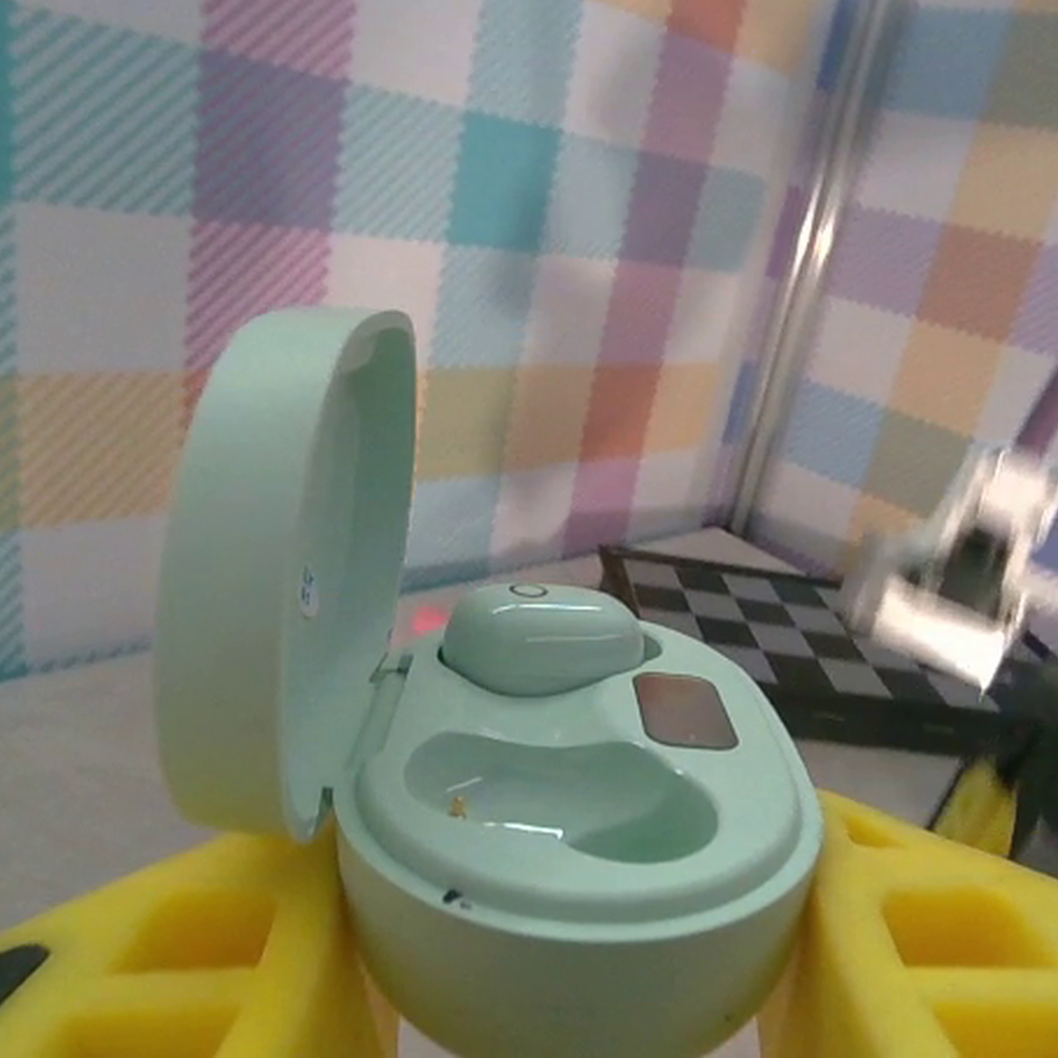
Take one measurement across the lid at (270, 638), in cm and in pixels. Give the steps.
True size ≈ 3.6 cm
Edge pixels: (243, 832), (318, 309)
Size in pixels = √((318 − 243)² + (832 − 309)²) = 528 px
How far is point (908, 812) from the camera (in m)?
0.550
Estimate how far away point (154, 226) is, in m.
0.491
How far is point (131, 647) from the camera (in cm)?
57.2
